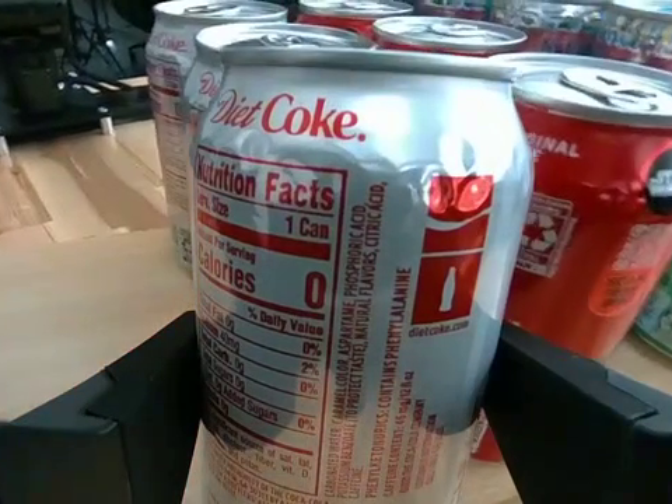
In the real scene, the point at <480, 34> and the can located at <339, 252> are separated by 5.3 inches, point to point.
In this photo, of the point at <49, 354> and the can located at <339, 252>, the more distant one is the point at <49, 354>.
The depth of the point at <170, 422> is 2.9 inches.
The point at <268, 361> lies at roughly 2.8 inches from the camera.
The distance from the camera to the point at <17, 329> minus the distance to the point at <480, 34> comes out to 1.2 inches.
Measured from the camera, the point at <570, 67> is 5.0 inches away.
From the point at <492, 34> to the point at <17, 329> it is 9.0 inches.
